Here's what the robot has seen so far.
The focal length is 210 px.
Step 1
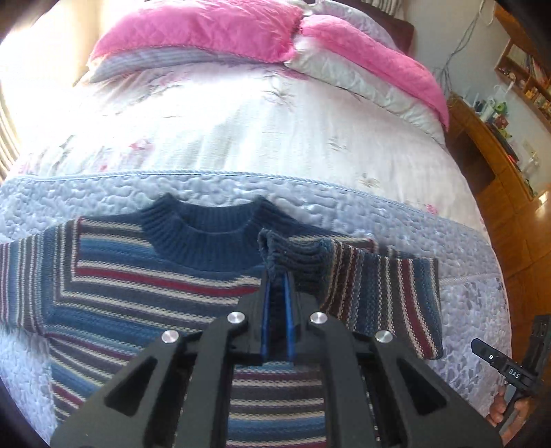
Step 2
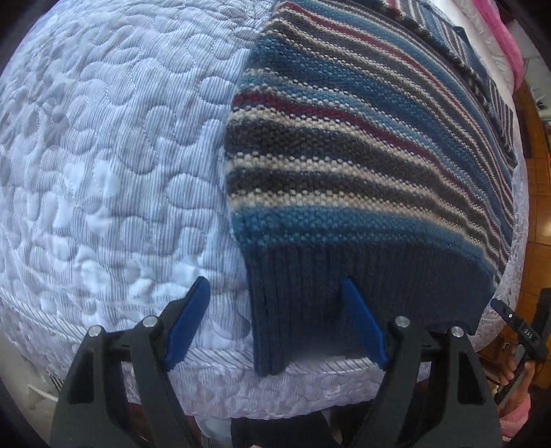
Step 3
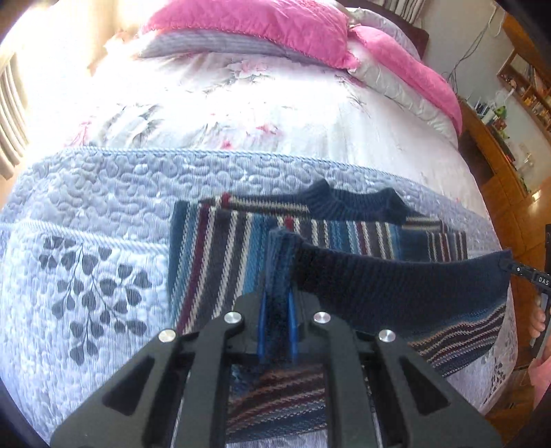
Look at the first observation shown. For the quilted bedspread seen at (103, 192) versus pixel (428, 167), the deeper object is pixel (428, 167).
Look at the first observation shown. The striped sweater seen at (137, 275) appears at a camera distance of 0.209 m.
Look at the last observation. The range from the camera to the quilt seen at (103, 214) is 0.232 m.
